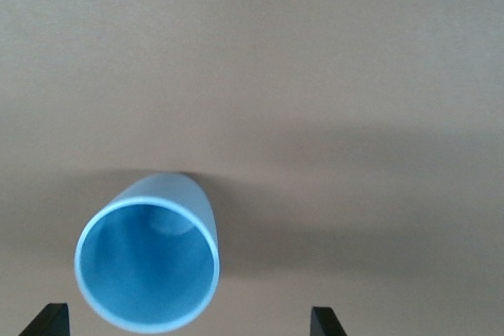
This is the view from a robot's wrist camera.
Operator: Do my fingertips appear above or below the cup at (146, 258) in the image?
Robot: Below.
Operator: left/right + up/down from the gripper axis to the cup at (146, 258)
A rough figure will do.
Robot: Left: 4 cm and down: 2 cm.
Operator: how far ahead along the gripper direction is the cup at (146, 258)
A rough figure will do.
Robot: 13 cm.
